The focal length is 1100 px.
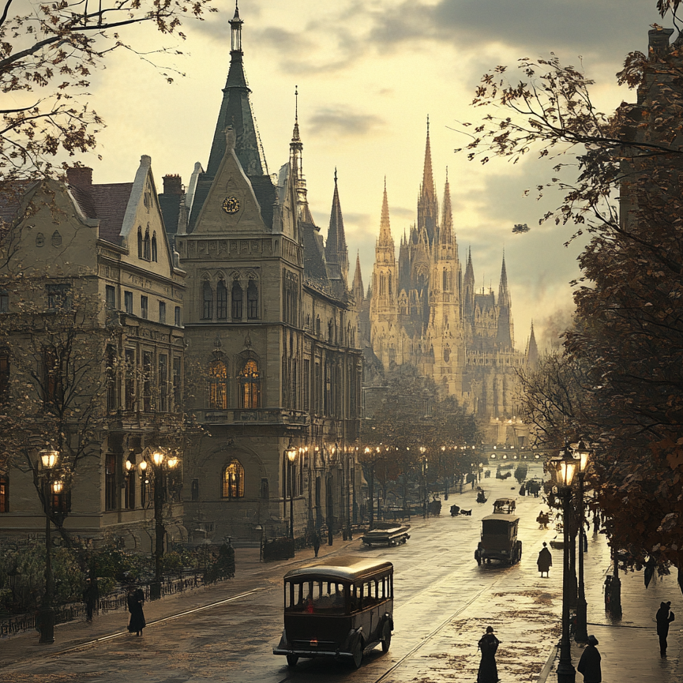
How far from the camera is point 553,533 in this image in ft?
249

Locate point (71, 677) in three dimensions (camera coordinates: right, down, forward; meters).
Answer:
(-6.23, 7.75, 25.28)

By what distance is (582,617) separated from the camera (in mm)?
26786

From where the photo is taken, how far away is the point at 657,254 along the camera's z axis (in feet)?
64.3

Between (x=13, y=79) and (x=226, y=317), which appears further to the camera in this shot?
(x=226, y=317)

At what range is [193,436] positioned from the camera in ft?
224

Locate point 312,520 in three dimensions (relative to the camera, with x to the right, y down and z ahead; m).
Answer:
(-2.00, 12.27, 75.27)

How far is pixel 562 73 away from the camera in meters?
17.3

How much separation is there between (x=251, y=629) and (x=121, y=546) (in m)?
17.8

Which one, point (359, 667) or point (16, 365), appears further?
point (16, 365)

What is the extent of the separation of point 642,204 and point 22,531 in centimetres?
3650

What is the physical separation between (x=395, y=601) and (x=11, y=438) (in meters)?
14.6

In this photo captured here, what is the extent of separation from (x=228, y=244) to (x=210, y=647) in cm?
4397

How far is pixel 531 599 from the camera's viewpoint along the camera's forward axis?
40.6 m

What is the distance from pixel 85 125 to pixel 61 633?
1736cm

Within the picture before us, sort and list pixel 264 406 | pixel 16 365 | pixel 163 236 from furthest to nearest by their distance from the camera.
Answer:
pixel 264 406, pixel 163 236, pixel 16 365

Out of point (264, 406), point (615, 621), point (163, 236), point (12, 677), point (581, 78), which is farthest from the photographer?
point (264, 406)

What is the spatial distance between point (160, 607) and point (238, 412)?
31.3 metres

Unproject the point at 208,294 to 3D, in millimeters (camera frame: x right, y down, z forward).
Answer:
(-8596, -3068, 71301)

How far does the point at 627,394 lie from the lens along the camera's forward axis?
76.7ft

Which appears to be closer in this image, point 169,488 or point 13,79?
point 13,79

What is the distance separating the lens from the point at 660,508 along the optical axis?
1994cm

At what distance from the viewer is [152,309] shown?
56564 millimetres
